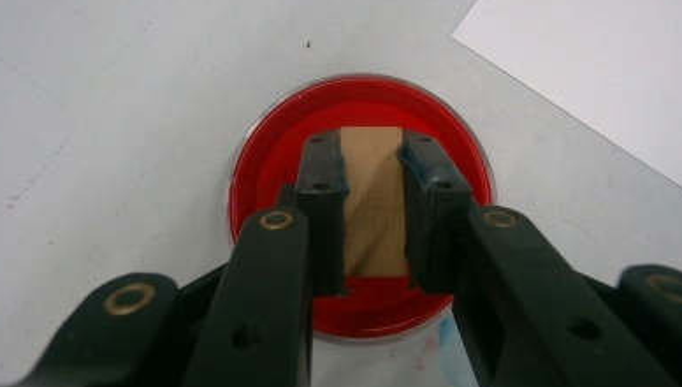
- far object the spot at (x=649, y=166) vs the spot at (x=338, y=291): The spot at (x=649, y=166)
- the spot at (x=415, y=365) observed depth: 0.12 metres
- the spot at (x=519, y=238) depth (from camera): 0.07 metres
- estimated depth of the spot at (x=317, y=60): 0.13 metres
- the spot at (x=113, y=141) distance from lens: 0.13 metres
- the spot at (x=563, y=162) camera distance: 0.12 metres
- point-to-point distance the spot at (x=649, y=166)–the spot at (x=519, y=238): 0.09 metres
